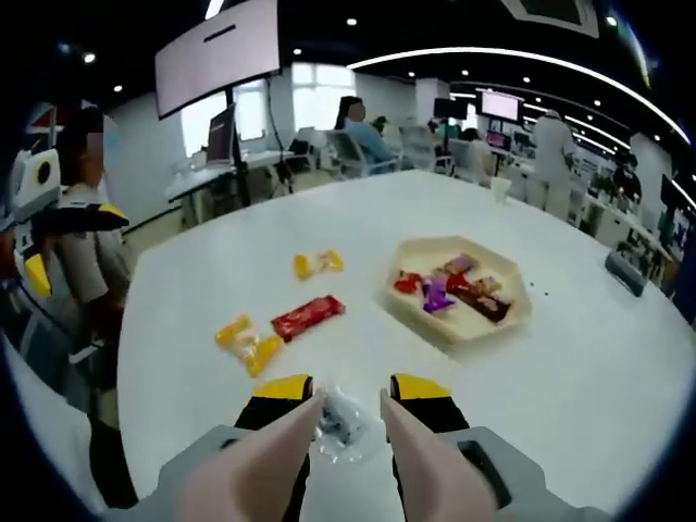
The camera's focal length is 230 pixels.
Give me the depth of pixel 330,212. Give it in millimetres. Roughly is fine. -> I'd say 546 mm.
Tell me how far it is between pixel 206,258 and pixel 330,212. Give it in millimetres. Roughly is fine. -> ~305 mm
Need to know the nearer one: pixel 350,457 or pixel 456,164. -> Should be pixel 350,457.
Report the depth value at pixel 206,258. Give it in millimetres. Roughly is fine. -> 394 mm.
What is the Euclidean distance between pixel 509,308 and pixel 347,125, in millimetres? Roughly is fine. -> The distance is about 1759 mm.
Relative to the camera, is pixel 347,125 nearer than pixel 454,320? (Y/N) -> N.
